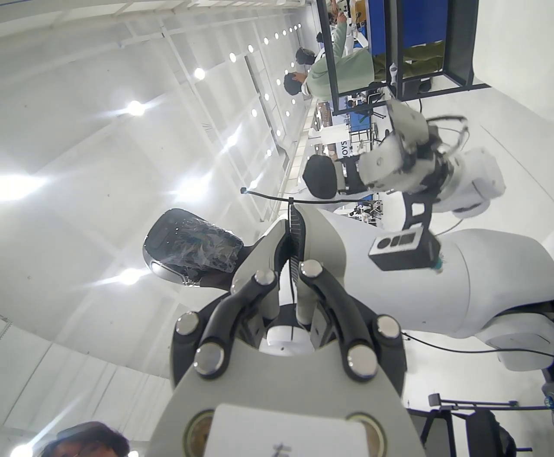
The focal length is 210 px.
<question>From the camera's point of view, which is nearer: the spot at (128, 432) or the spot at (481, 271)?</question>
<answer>spot at (481, 271)</answer>
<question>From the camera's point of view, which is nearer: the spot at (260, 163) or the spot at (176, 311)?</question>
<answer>spot at (176, 311)</answer>
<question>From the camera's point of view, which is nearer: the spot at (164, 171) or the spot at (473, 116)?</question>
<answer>spot at (473, 116)</answer>
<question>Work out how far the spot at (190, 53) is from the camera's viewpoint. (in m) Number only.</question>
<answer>4.04</answer>
